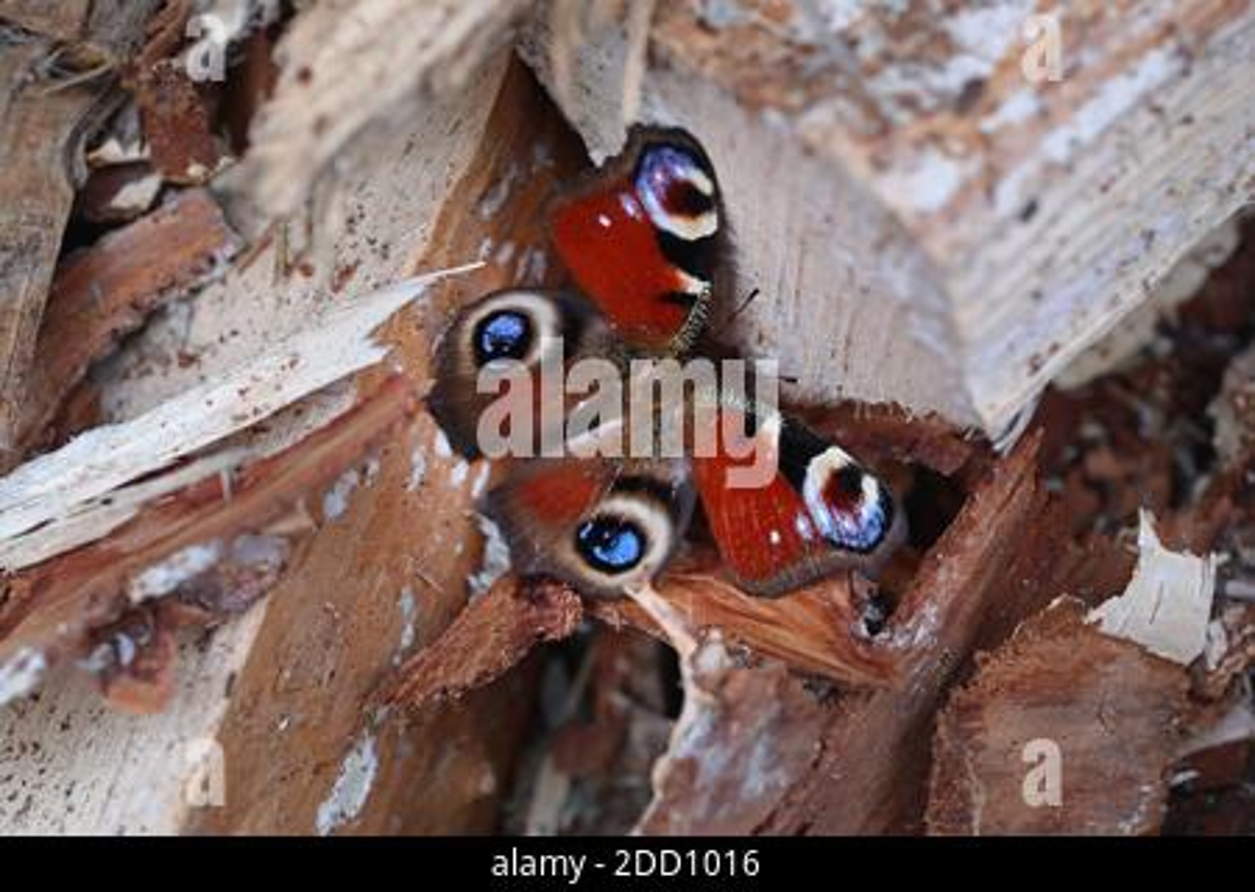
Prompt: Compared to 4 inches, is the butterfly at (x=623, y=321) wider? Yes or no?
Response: No

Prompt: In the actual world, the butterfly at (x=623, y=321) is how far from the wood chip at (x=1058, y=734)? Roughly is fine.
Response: 3 inches

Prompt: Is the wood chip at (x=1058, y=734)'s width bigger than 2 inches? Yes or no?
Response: No

